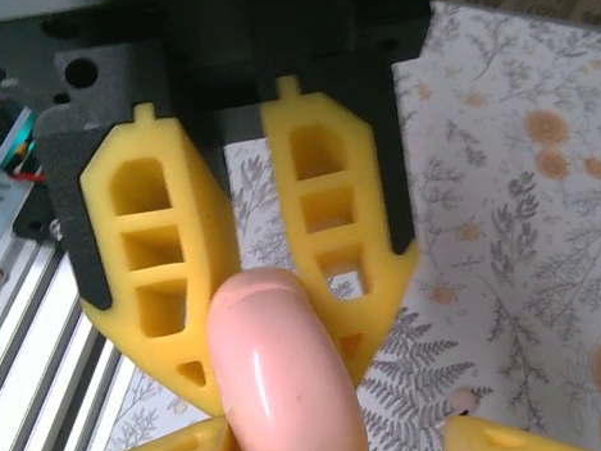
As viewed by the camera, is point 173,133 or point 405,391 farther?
point 405,391

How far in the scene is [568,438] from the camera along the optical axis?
0.985ft

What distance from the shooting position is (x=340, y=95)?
9.3 cm

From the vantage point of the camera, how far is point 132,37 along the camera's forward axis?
10.2 centimetres

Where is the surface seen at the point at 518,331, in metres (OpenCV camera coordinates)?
(0.153, 0.074, 0.337)

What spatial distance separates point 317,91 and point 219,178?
4.1 cm

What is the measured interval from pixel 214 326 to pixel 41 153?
1.76 inches

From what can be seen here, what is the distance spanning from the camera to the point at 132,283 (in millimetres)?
97

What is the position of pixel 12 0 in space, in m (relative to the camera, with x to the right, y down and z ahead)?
(-0.051, -0.040, 0.095)

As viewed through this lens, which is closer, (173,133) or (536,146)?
(173,133)

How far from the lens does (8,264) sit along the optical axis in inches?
14.40

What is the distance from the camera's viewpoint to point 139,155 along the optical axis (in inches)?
3.71

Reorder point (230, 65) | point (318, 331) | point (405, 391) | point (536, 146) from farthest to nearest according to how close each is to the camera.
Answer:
point (536, 146), point (405, 391), point (230, 65), point (318, 331)

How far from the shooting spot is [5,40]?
99mm

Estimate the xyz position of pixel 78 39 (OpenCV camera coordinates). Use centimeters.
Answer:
(-4.2, -3.5, 10.0)

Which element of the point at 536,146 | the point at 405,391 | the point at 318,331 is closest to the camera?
the point at 318,331

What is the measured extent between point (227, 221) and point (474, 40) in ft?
1.476

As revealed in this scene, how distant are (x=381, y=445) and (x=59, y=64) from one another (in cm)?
28.0

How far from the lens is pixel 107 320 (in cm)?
9.8

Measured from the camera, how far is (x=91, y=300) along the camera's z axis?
0.098 m

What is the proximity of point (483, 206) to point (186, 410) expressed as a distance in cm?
26.5

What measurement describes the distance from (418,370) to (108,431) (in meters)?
0.199

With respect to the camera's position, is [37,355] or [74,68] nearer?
[74,68]
